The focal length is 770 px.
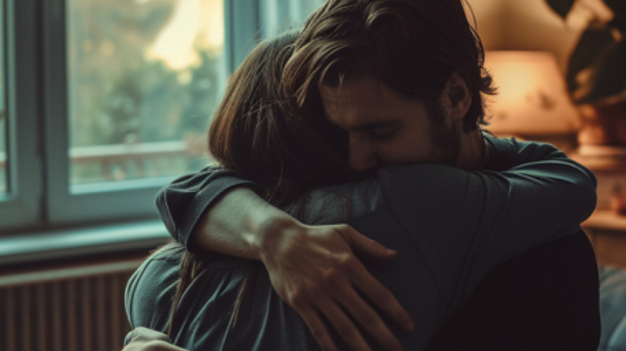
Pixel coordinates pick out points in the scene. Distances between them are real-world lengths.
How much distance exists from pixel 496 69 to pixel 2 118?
1.70m

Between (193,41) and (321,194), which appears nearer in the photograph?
(321,194)

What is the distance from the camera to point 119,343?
7.60 feet

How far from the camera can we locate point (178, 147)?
2851 mm

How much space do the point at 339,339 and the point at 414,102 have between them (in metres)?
0.31

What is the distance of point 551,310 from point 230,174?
45 centimetres

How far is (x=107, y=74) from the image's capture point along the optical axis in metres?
2.65

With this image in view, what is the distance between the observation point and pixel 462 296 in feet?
2.85

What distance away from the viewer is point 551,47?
3.29 m

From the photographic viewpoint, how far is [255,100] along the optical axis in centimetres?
103

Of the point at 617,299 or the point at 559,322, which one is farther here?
the point at 617,299

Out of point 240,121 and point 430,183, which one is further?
point 240,121

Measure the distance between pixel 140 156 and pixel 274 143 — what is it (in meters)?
1.87

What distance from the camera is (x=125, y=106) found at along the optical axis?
8.91 feet

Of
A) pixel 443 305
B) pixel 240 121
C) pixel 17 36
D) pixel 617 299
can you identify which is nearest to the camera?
pixel 443 305

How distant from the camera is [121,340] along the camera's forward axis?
2.36 m

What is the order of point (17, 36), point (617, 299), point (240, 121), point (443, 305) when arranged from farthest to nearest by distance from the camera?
point (17, 36) → point (617, 299) → point (240, 121) → point (443, 305)

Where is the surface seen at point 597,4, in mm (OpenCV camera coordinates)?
(1146, -687, 3142)

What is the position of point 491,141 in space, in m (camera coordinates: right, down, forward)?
(0.25, -0.05, 1.11)

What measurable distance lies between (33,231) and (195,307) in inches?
66.7

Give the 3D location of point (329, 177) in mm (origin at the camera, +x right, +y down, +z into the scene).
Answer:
(21, 3, 1002)

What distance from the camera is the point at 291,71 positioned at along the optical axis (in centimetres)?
97

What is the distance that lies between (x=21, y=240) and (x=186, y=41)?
932mm
